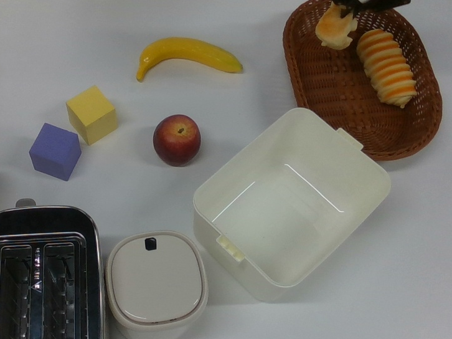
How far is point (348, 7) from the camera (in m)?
0.856
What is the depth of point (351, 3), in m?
0.846
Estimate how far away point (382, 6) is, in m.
0.837
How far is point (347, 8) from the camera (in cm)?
87.2
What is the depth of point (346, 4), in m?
0.849
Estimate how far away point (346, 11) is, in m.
0.873
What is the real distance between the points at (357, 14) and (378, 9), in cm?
3.7
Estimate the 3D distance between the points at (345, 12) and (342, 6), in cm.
1.2
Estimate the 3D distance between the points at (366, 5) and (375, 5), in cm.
2.1
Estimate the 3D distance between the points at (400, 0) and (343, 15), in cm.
9.5
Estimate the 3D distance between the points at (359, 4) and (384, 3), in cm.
3.8
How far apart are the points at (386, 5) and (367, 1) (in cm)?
3.2
